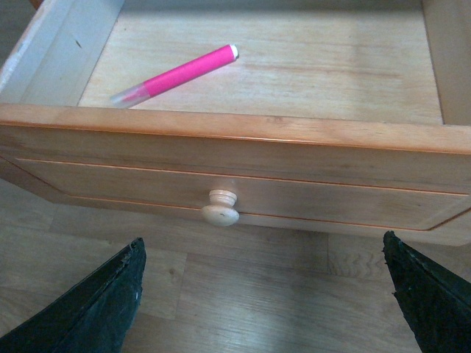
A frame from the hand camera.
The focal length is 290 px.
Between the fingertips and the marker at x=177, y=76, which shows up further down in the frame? the fingertips
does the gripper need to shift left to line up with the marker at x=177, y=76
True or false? true
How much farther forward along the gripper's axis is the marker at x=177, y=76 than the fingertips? roughly 0.218m
